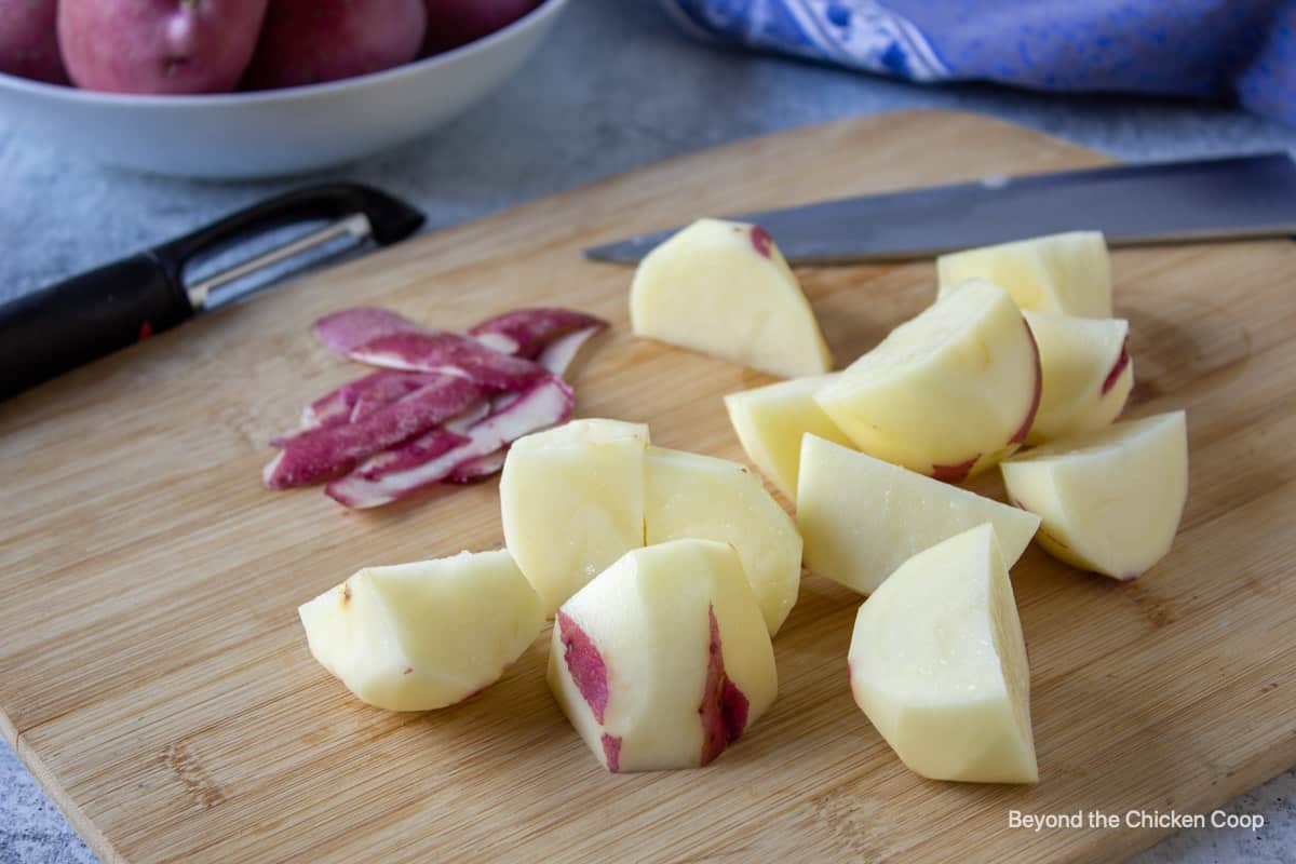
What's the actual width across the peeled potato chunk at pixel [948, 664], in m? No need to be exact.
~0.03 m
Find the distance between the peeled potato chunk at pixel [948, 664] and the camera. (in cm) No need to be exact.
~39 cm
